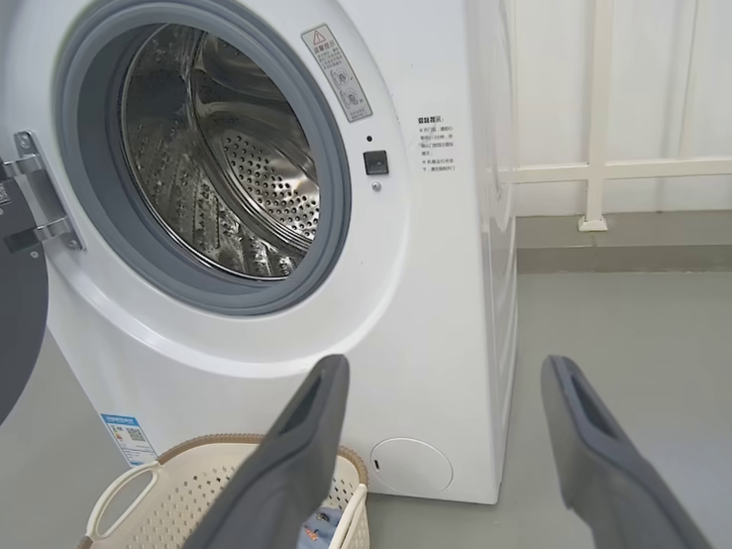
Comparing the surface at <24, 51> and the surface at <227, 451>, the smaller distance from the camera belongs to the surface at <24, 51>.
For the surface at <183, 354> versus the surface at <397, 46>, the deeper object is the surface at <183, 354>.
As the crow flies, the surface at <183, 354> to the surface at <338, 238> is 273 mm.
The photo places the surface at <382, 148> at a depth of 443 mm.
